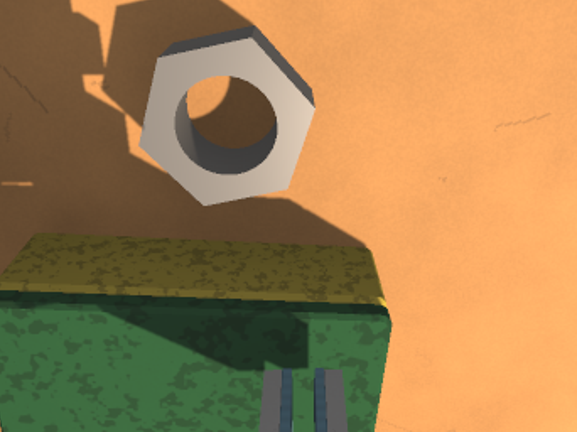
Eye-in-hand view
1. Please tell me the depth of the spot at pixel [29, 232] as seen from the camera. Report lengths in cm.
14.9 centimetres
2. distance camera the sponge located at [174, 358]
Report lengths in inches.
5.0 inches
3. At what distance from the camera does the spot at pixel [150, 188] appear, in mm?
145 millimetres
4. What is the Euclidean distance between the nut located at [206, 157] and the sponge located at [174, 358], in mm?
44 millimetres
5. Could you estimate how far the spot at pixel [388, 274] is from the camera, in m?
0.156 metres
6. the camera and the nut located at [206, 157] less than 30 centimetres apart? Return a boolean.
True
